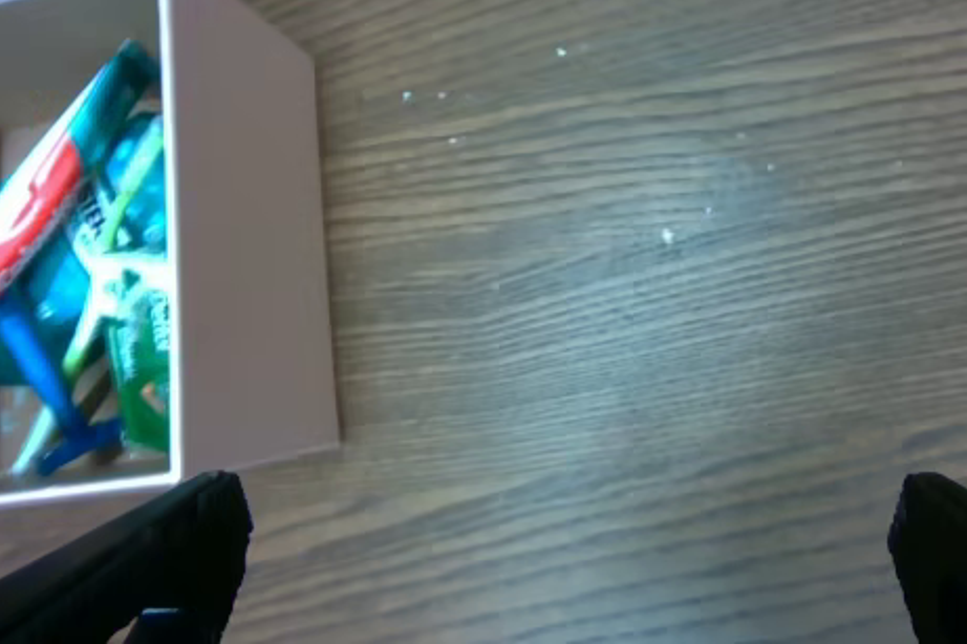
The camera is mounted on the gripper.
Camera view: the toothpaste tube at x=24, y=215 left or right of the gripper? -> left
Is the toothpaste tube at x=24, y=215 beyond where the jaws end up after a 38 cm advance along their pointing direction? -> nope
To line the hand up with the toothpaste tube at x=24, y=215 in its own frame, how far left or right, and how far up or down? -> left: 22.5 cm, down: 2.7 cm
